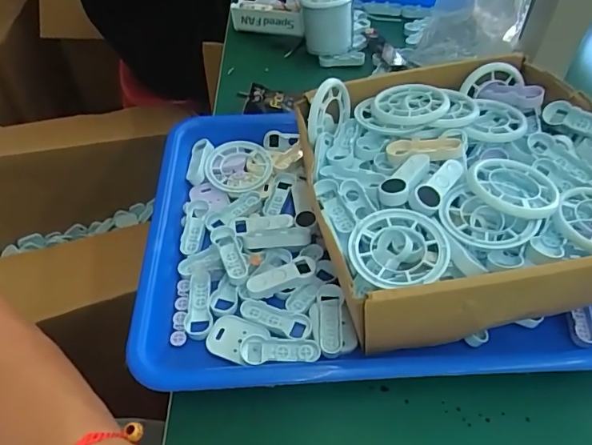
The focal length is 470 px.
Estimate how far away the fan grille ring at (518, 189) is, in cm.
30.2
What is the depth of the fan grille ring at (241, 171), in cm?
41.7
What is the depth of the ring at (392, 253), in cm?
28.1
